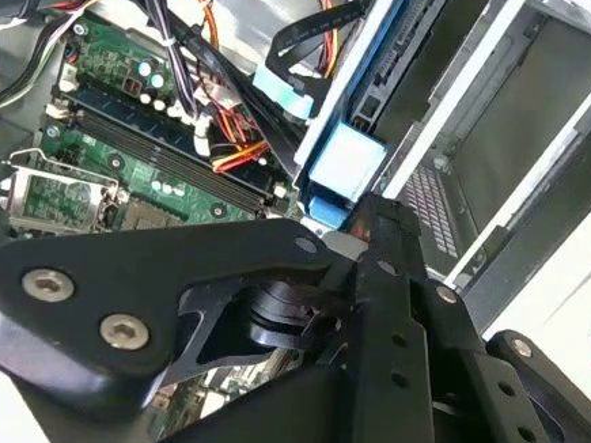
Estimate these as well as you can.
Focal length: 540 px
[INFO] the surface at [11, 108] depth value (cm): 38
[INFO] range the surface at [11, 108] to the surface at [303, 46] (cm): 21
[INFO] the surface at [41, 409] range from camera (cm): 7
[INFO] the surface at [535, 359] depth (from camera) (cm): 11
[INFO] the surface at [272, 106] depth (from camera) (cm): 29
